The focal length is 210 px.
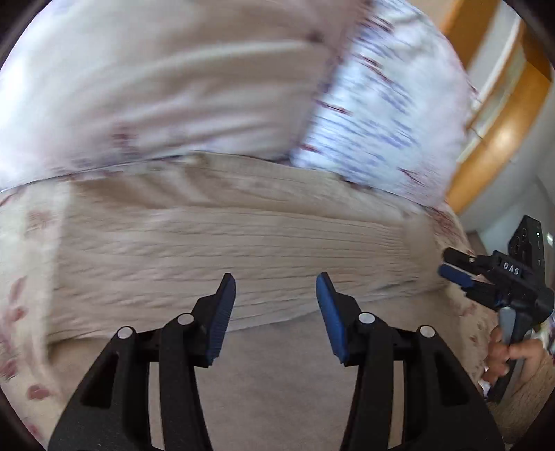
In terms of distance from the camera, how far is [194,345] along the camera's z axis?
6.7cm

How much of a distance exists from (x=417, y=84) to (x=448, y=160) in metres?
0.174

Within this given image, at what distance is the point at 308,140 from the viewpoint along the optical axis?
0.878ft

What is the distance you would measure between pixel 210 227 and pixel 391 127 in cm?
27.3

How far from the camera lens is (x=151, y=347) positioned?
64 millimetres

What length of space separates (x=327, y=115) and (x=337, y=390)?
1.010 ft

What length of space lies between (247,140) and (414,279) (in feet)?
0.943

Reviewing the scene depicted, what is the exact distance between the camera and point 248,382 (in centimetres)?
12.9

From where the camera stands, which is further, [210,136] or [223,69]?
[210,136]

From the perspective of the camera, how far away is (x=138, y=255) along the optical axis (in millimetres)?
155

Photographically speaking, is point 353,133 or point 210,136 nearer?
point 210,136

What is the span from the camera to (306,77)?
205 mm

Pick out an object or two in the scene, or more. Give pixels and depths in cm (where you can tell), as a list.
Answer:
- sweater (225, 243): 19.5 cm
- wooden headboard (500, 132)

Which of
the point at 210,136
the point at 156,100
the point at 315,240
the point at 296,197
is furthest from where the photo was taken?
the point at 296,197

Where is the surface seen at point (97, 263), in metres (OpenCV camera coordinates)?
(-0.154, 0.032, 0.134)

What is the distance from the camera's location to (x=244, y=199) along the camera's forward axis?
23.5 centimetres

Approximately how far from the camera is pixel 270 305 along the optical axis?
6.84 inches

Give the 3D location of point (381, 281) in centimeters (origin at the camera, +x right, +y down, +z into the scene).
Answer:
(12.9, 6.7, 23.2)
